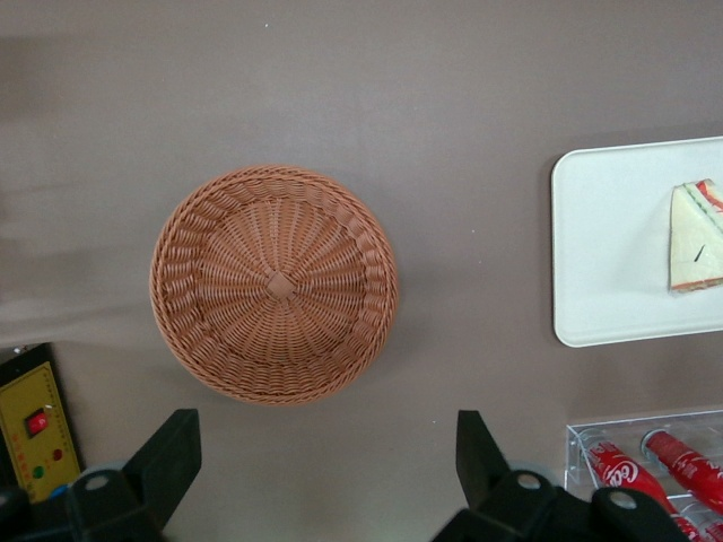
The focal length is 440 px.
What's the depth of the tray at [610, 250] in this frame?
A. 110.3 cm
B. 59.0 cm
B. 59.0 cm
What's the range from the camera to the yellow panel at [34, 425]?
A. 51.9 cm
B. 78.1 cm
A. 51.9 cm
What distance separates point [566, 456] from the camera?
A. 64.6 cm
B. 43.0 cm
C. 28.6 cm
D. 97.1 cm
A. 64.6 cm
How far back from the lens is point [42, 107]?
A. 16.8 cm
B. 52.2 cm
C. 9.6 cm
D. 29.7 cm
B. 52.2 cm
Distance of point [472, 134] from the lens?
A. 55.5 cm
B. 19.6 cm
C. 27.7 cm
D. 39.2 cm
A. 55.5 cm
distance camera point [444, 82]
A. 101.7 cm
B. 54.2 cm
B. 54.2 cm
Give the depth of point [454, 61] relative to the camera.
A. 53.8 cm
B. 217.9 cm
C. 108.2 cm
D. 438.5 cm
A. 53.8 cm
